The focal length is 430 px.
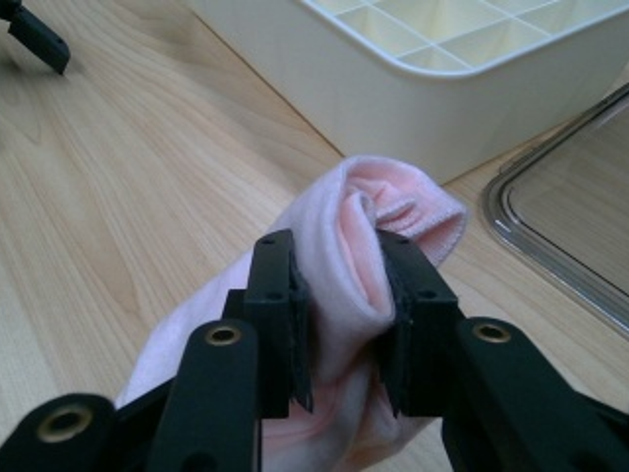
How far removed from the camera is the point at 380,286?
0.082m

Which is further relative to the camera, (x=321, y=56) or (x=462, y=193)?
(x=462, y=193)

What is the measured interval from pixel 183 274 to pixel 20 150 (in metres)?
0.142

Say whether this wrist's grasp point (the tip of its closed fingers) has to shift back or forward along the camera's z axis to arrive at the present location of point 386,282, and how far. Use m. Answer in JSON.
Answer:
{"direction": "back", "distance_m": 0.030}

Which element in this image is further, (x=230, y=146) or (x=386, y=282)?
(x=230, y=146)

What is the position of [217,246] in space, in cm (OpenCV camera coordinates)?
(-4.8, 0.5, 20.7)

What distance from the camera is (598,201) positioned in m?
0.233

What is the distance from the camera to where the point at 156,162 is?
0.795ft

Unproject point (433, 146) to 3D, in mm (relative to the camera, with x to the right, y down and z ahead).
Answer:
(54, -41, 198)

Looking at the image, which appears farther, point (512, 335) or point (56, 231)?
point (56, 231)

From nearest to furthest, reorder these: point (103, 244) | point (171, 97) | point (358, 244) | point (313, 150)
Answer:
point (358, 244)
point (103, 244)
point (313, 150)
point (171, 97)

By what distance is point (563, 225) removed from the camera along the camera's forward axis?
0.222m

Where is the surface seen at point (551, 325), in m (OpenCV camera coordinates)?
(0.102, 0.038, 0.187)

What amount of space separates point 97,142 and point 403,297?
239 mm

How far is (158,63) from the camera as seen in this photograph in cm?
30.7

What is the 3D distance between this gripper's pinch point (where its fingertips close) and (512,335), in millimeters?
54

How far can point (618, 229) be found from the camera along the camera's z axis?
222mm

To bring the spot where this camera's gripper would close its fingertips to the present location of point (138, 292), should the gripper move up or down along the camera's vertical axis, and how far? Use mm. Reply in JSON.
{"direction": "down", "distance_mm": 19}

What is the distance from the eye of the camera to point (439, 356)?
7.3 centimetres

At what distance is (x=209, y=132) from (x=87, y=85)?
4.13 inches

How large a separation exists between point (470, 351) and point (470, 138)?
0.545 ft

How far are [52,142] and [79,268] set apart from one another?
10.2 centimetres

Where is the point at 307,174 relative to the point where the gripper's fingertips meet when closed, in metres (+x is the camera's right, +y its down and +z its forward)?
(-0.008, -0.041, 0.127)

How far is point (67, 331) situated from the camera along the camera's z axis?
0.176 metres

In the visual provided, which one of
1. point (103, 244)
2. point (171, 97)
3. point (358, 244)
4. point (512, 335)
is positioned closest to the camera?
point (512, 335)

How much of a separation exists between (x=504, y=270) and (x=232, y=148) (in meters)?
0.160

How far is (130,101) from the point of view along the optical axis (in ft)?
0.912
